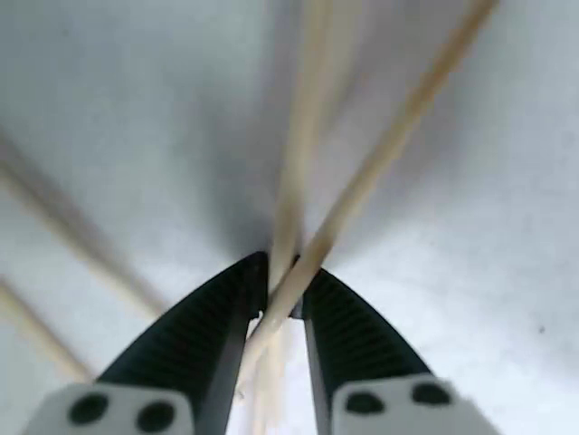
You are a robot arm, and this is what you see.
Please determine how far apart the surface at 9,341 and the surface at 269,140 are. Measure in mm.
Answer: 115 mm
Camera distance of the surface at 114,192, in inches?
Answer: 4.4 in
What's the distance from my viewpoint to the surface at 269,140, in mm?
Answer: 106 mm
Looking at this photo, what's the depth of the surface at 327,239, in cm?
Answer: 12.0 cm
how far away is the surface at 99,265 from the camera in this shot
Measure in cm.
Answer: 12.4 cm
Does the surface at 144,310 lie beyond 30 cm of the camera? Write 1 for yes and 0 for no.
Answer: 0
